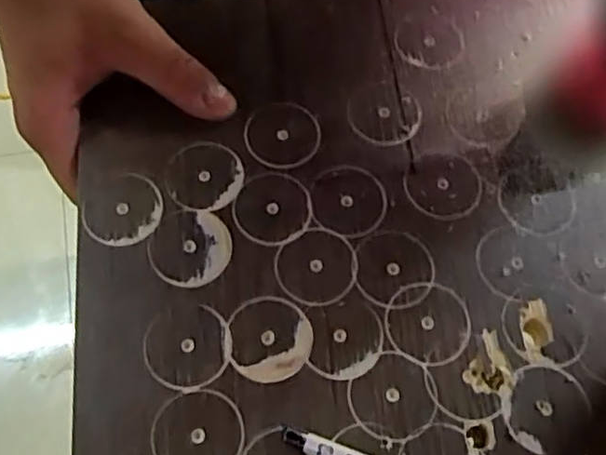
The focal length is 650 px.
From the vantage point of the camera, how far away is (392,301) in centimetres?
27.1

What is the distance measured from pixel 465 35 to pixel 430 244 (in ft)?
0.389

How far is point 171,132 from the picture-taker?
0.301 m

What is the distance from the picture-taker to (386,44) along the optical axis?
0.327 metres

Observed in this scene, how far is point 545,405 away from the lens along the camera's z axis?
0.255 m

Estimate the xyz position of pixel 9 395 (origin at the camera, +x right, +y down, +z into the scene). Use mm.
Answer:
(-497, 286, 1087)

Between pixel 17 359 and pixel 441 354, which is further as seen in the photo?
pixel 17 359

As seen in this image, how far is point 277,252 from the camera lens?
0.910ft

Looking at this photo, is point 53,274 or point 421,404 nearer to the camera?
point 421,404

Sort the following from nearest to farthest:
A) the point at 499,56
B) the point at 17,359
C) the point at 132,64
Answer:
the point at 132,64, the point at 499,56, the point at 17,359

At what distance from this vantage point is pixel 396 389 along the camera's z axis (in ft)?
0.838

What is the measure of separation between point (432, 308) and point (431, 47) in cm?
13.5

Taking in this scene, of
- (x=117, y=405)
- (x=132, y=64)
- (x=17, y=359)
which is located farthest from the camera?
(x=17, y=359)

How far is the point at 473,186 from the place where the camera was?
11.62 inches

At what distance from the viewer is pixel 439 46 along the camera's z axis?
1.071 feet

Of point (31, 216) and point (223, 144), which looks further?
point (31, 216)

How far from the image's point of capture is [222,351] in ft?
0.848

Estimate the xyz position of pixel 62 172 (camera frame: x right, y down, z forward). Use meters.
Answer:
(-0.110, -0.025, 0.295)

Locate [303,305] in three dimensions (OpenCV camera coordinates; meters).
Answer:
(0.000, 0.032, 0.268)

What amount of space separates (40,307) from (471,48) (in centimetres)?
103.9

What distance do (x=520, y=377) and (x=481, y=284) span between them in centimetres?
4.1

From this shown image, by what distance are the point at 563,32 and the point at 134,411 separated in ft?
0.903

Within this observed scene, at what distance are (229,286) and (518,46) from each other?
0.623 ft
